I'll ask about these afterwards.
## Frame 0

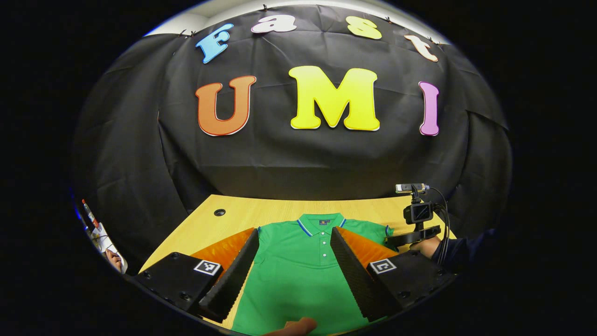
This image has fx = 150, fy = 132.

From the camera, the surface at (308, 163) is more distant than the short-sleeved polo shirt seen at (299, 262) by 23.9 centimeters.
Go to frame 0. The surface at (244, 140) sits 54.7 centimeters from the camera.
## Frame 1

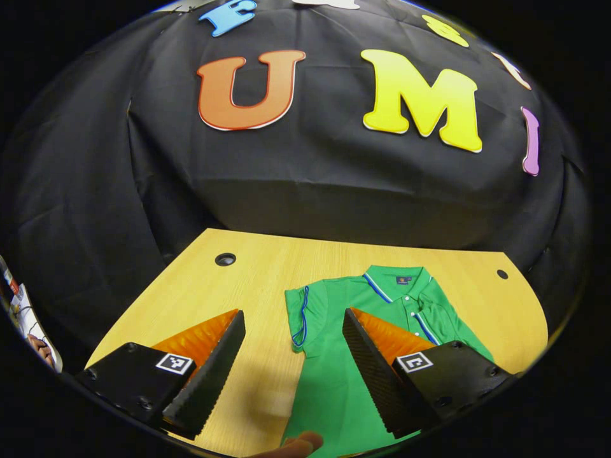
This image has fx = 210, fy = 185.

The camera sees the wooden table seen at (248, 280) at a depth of 38.9 centimeters.
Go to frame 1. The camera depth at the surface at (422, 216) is 46.8 centimeters.
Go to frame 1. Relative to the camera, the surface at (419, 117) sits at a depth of 34.8 centimeters.
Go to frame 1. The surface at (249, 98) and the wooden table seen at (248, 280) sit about 48.9 centimeters from each other.
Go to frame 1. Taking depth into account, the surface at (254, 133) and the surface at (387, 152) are 31.7 centimeters apart.
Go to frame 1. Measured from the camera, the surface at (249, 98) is 38.7 centimeters away.
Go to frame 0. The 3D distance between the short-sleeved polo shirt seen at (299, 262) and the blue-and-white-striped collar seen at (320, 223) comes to 18.9 centimeters.
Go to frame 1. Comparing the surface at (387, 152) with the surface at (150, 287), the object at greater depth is the surface at (387, 152).
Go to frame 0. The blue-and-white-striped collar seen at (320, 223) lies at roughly 48.0 centimeters from the camera.
